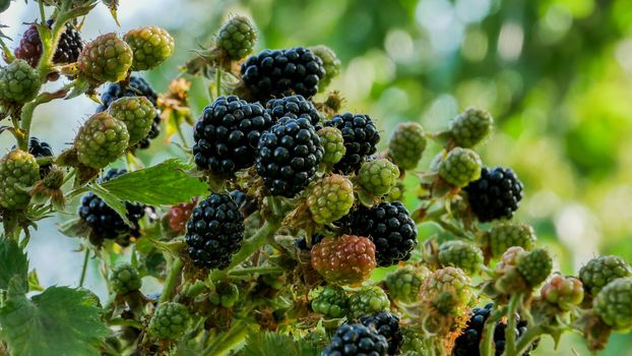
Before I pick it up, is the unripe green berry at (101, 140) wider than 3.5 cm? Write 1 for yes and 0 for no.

0

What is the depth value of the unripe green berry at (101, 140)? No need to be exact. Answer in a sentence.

I'd say 37 cm.

